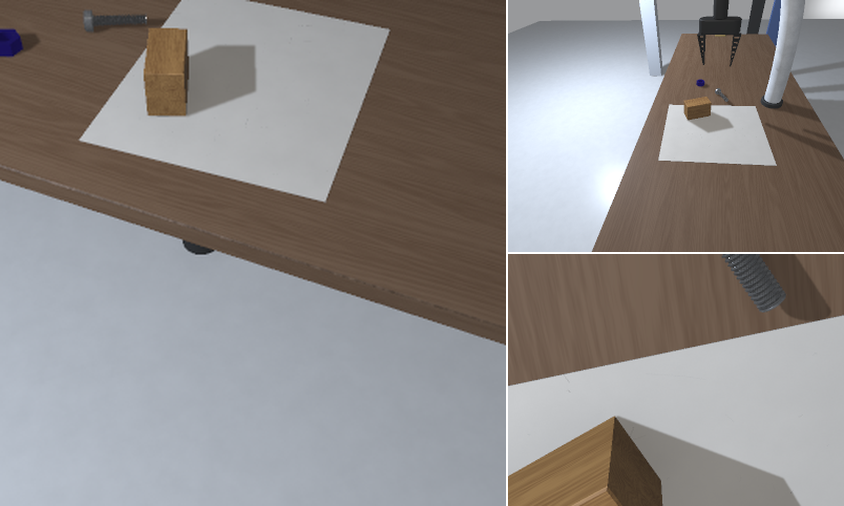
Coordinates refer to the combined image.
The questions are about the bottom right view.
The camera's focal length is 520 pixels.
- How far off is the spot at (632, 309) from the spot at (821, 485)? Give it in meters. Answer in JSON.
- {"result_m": 0.158}
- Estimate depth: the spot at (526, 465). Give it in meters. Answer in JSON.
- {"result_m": 0.303}
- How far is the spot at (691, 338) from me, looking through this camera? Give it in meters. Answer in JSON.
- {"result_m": 0.279}
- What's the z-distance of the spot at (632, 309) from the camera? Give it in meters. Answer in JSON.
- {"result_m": 0.270}
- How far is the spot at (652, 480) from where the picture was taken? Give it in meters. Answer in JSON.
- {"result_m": 0.297}
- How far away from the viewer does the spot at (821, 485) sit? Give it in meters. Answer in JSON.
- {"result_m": 0.321}
